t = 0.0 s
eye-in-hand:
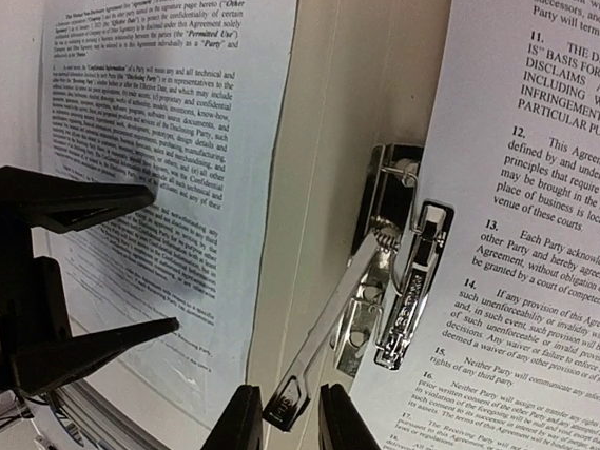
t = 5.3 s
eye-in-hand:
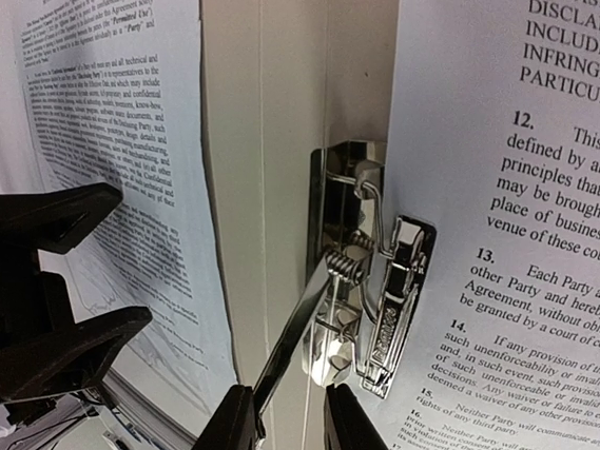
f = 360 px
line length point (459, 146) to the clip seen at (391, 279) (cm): 4
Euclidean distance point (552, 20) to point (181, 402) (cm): 30
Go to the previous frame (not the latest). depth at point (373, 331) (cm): 14
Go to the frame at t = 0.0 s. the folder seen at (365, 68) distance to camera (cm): 11
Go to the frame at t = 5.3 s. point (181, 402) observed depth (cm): 25
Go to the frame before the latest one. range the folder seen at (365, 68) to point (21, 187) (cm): 16
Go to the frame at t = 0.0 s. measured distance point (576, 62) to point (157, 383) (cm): 29
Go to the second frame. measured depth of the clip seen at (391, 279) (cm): 9
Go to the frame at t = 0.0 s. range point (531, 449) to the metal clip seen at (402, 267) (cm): 11
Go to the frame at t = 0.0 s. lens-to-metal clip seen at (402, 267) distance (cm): 13
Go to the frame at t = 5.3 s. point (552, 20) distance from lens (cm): 5
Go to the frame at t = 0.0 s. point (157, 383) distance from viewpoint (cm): 23
